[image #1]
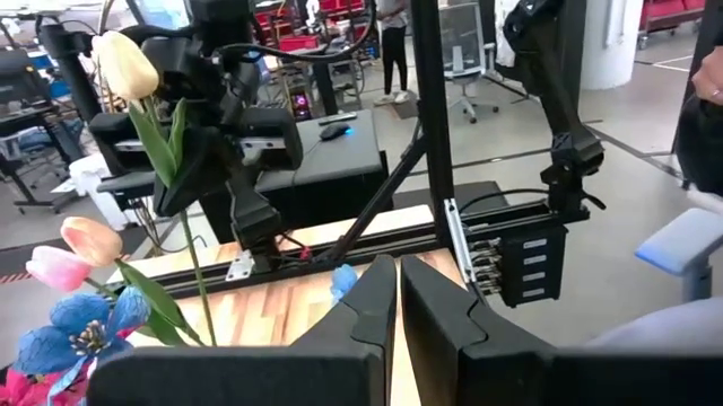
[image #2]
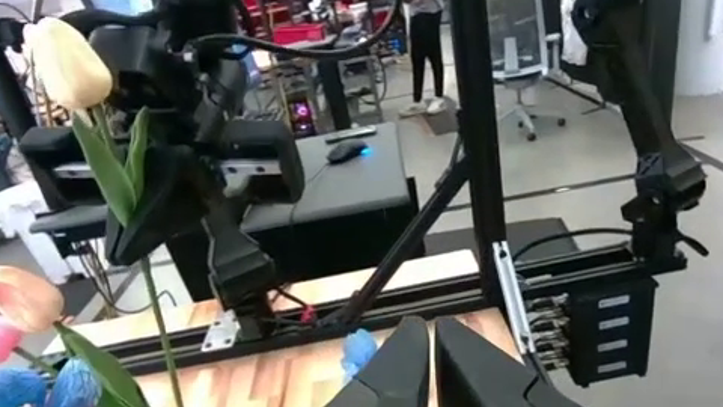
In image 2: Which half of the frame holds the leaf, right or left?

left

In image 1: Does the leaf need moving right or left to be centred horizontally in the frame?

right

